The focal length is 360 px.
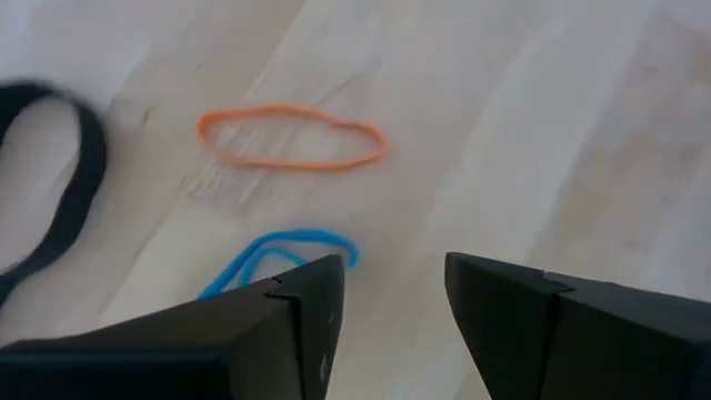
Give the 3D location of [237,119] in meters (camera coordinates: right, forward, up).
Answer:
(-0.052, 0.154, 0.036)

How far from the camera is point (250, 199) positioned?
150 mm

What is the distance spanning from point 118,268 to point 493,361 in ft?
0.47

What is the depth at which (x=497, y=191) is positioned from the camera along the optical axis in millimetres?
155

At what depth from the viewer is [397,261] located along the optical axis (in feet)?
0.49

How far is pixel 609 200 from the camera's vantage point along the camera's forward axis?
156 mm

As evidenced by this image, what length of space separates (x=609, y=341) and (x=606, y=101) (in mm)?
151

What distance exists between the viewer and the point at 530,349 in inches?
2.61

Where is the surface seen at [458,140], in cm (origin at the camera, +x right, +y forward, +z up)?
(4.3, 15.7, 2.8)

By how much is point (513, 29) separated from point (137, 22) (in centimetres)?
16.8

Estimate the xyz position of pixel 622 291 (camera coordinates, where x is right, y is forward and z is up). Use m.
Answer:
(0.044, 0.060, -0.015)

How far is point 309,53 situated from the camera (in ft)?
0.52

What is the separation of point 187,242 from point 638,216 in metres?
0.19

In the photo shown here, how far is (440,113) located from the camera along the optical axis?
15.8 cm

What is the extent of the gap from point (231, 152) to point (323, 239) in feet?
0.18

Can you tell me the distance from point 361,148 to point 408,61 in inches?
1.77

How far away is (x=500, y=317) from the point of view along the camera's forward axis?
0.07 m

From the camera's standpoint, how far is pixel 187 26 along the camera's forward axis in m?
0.16
